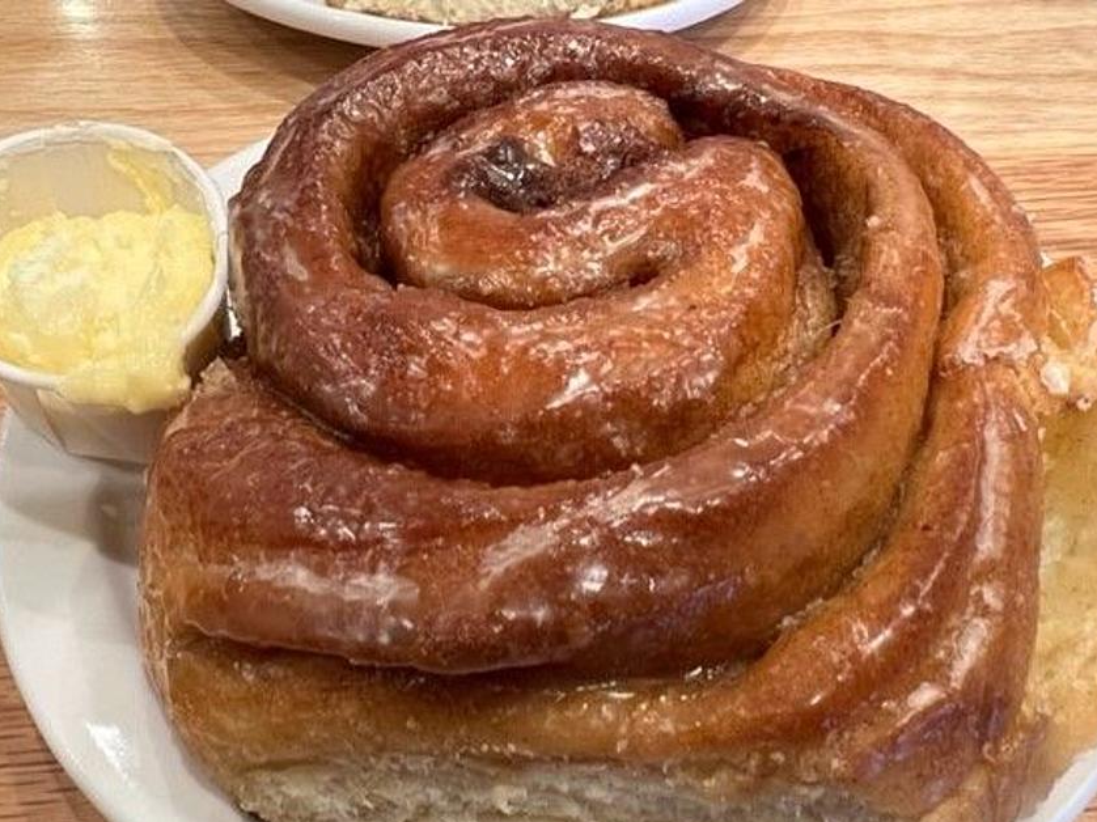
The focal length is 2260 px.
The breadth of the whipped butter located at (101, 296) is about 0.046 metres.
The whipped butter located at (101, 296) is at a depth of 0.428 metres.
